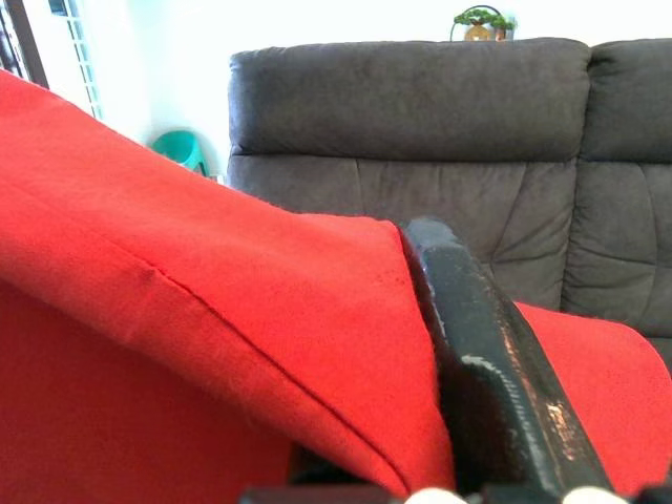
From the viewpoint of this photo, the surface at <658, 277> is 78 centimetres away.
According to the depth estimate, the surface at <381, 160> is 82 centimetres from the camera.
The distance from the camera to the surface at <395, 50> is 77 centimetres.
